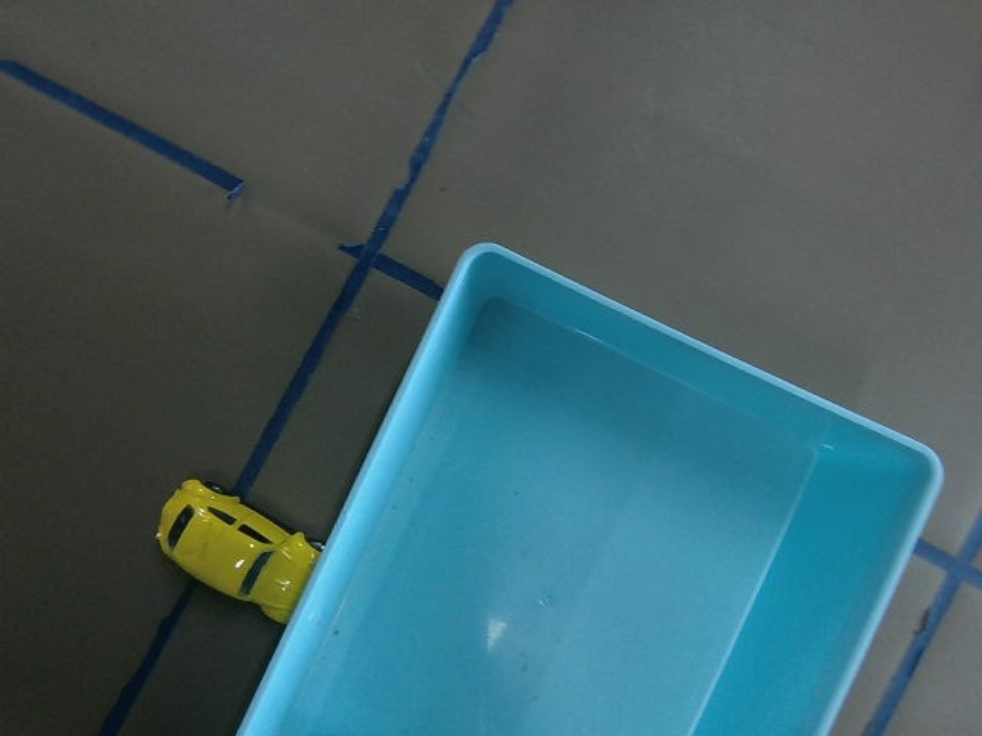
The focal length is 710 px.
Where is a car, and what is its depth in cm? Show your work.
Position in the image: (237, 548)
Edge pixels: (212, 587), (254, 511)
Span in pixels = √((254 - 212)² + (587 - 511)²) = 87 px
True span ≈ 4.7 cm
Depth = focal length × true span / span in pixels = 710 × 4.7 / 87 = 38.4 cm
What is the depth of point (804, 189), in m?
0.44
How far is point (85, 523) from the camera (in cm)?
43.3
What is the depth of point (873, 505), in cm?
36.1
